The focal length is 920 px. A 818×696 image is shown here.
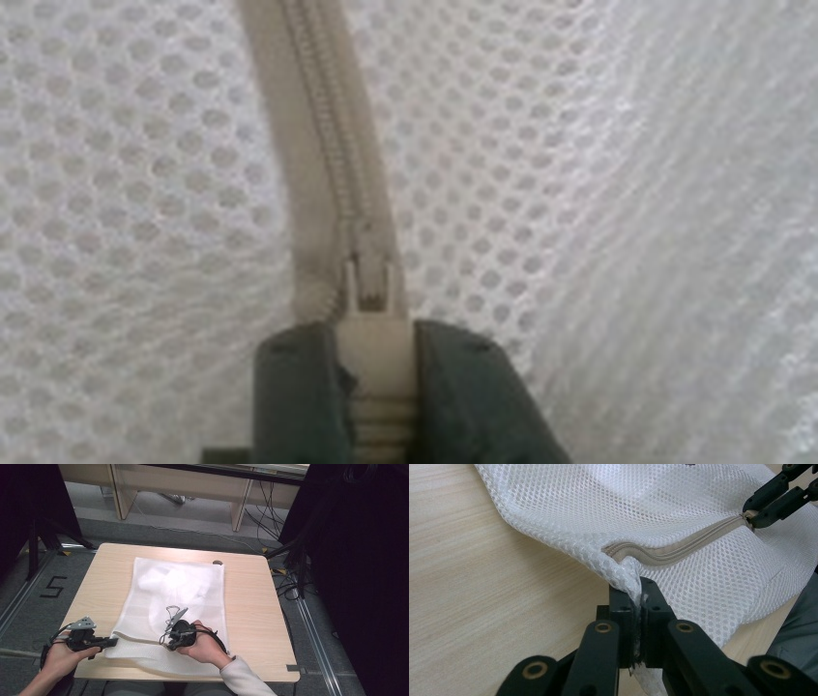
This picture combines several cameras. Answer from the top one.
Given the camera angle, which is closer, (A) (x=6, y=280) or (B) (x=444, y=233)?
(A) (x=6, y=280)

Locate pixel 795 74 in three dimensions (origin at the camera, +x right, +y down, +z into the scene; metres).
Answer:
(0.050, -0.020, 0.133)

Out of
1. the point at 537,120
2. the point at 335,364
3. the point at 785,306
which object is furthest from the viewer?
the point at 537,120

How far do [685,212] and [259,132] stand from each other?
6.3 cm

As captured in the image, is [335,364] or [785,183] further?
[785,183]

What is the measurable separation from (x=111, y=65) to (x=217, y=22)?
1.3 cm

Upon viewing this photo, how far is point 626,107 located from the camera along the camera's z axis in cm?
14.4

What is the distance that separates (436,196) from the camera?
5.30 inches

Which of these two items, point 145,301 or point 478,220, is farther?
point 478,220

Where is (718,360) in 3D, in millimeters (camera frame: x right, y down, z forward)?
(39, 17, 122)

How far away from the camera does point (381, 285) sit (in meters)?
0.095

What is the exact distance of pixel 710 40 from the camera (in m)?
0.141

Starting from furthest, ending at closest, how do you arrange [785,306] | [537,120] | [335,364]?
[537,120]
[785,306]
[335,364]

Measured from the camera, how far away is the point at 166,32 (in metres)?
0.102

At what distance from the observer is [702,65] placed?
0.141 meters

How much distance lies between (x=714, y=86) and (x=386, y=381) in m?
0.074

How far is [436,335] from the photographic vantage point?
0.303 ft

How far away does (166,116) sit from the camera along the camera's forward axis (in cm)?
9.8

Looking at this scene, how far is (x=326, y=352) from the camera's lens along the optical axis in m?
0.087

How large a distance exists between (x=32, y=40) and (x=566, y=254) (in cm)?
8.0

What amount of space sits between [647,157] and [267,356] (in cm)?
7.4

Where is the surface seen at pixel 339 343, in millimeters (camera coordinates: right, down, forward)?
(-7, 11, 91)

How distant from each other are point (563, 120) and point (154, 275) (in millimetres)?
75
